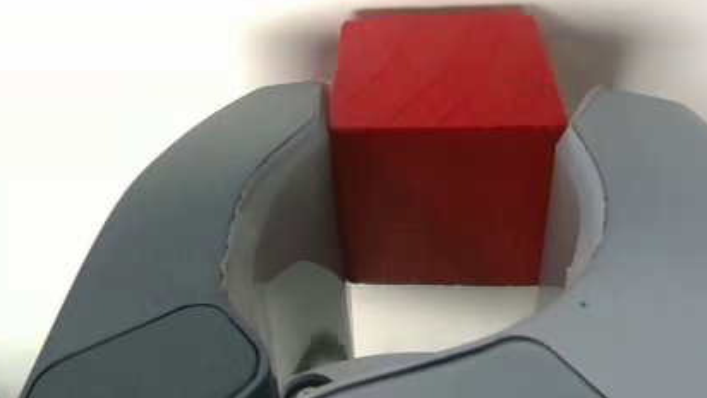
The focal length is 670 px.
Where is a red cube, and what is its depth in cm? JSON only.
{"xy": [443, 144], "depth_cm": 10.9}
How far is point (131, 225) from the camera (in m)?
0.088
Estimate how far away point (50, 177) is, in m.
0.194
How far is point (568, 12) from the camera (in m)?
0.145
